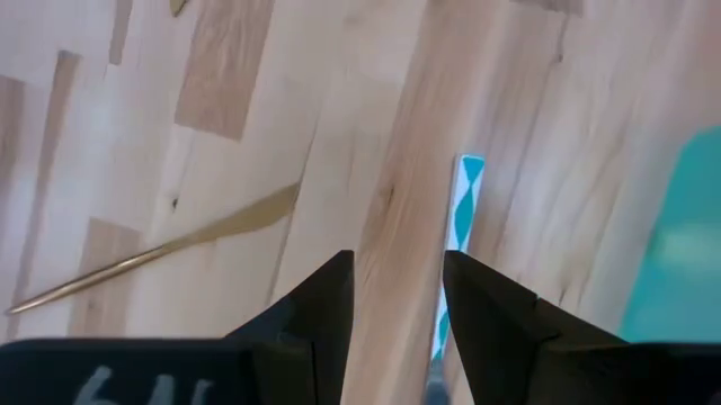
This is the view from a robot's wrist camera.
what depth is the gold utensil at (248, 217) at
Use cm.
roughly 23.5 cm
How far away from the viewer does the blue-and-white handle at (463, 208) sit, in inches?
roughly 8.6 in
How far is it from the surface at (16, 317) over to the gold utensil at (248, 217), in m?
roughly 0.186 m
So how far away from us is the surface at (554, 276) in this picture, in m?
roughly 0.216 m
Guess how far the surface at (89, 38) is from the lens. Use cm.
roughly 24.4 cm
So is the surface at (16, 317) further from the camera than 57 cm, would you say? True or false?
false
